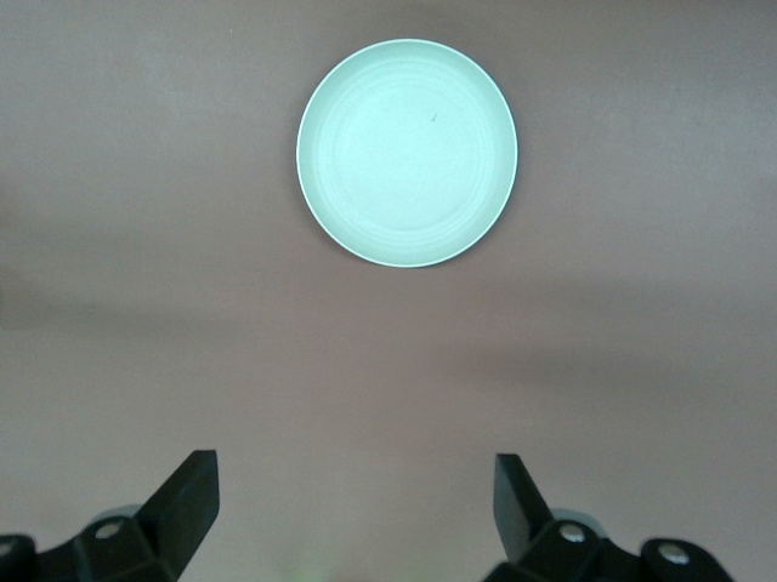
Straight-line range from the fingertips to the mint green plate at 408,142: 39.8 centimetres.
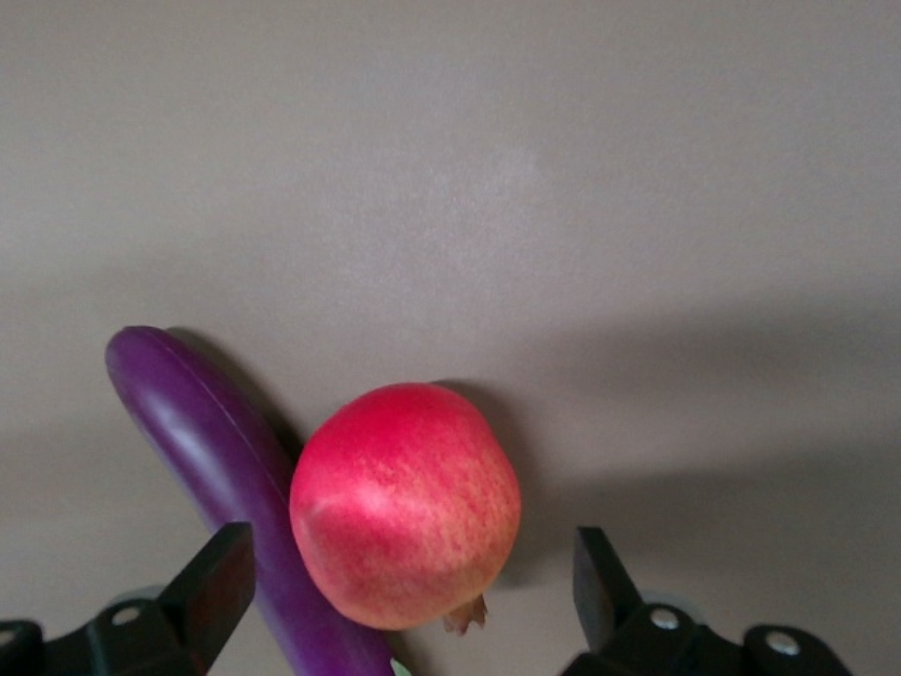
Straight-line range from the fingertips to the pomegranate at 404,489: 1.9 centimetres.
